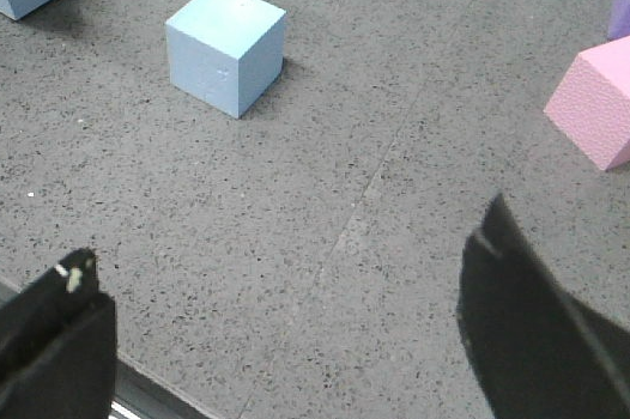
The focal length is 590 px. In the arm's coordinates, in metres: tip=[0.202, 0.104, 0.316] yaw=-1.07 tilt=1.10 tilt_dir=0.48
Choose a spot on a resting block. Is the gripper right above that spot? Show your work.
Resting block: at (228, 32)
Spot straight below the gripper: below the picture
Offset right in the picture ~ -0.027 m
Offset up in the picture ~ 0.251 m
Picture right, in the arm's axes = (cos(yaw), sin(yaw)) = (cos(-1.07), sin(-1.07)) = (0.480, -0.877)
Picture up, in the arm's axes = (-sin(yaw), cos(yaw)) = (0.877, 0.480)
Move = offset right * picture right + offset up * picture up = -0.027 * (0.480, -0.877) + 0.251 * (0.877, 0.480) = (0.207, 0.144) m
New position = tip + move = (0.202, 0.104) + (0.207, 0.144) = (0.409, 0.248) m
Length of the move = sqrt(0.207**2 + 0.144**2) = 0.252 m
Lined up (within 0.02 m)? 0.252 >= 0.02, so no
